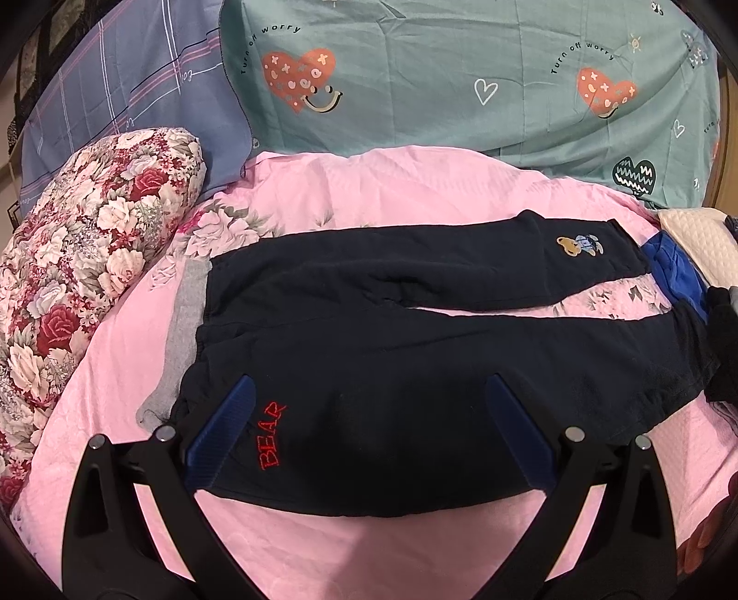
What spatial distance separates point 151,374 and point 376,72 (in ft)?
1.803

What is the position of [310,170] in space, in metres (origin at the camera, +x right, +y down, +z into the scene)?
(-0.103, -0.228, 0.456)

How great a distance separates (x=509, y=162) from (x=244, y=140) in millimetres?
495

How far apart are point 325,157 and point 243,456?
1.625 feet

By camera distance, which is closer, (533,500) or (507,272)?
(533,500)

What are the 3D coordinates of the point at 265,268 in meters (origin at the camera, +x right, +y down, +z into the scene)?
(-0.114, -0.035, 0.297)

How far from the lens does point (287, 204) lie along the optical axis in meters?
0.403

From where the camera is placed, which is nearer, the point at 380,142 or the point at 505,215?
the point at 505,215

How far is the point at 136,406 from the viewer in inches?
7.94

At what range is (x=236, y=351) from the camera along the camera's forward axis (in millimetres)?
224

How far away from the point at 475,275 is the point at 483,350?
0.072 m

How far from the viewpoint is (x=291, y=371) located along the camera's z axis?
0.221 m

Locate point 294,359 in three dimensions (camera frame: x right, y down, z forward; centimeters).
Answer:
(-6.2, 5.0, 22.8)

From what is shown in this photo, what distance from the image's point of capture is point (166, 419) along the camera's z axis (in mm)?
179

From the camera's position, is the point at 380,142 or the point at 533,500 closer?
the point at 533,500

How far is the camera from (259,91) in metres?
0.428

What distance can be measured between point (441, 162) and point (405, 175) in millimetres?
73

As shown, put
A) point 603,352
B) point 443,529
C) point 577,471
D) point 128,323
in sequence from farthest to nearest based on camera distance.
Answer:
point 128,323
point 603,352
point 443,529
point 577,471

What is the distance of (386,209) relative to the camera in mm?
381

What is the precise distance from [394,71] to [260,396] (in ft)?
1.673

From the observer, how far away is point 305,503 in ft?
0.500

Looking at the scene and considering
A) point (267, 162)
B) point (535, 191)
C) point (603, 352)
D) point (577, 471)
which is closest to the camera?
point (577, 471)

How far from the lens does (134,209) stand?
315 mm
